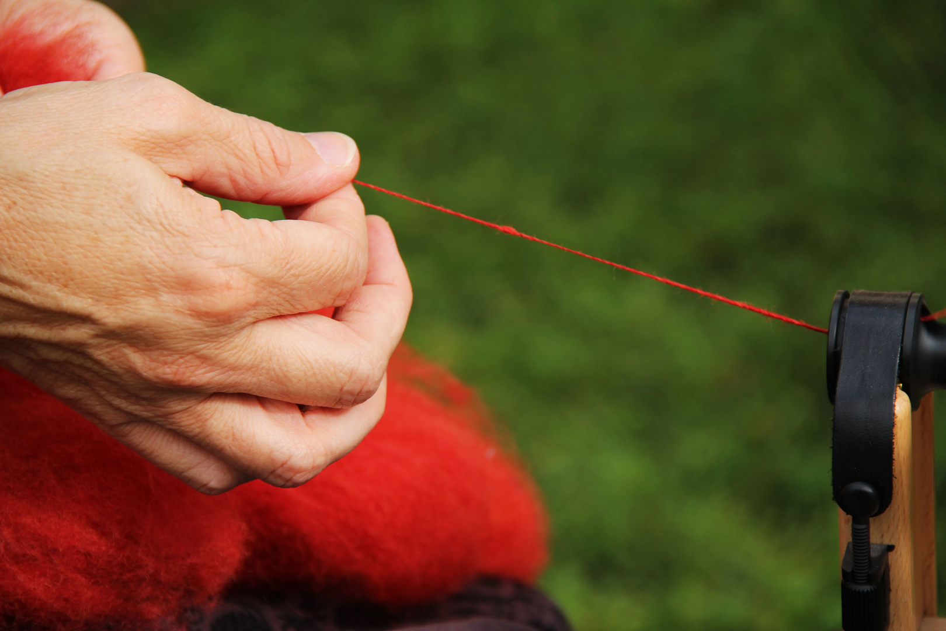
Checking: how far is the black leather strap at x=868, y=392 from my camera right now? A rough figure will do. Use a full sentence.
Measured from the camera, the black leather strap at x=868, y=392 is 0.30 metres away.
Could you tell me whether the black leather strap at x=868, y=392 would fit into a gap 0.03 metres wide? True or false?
true
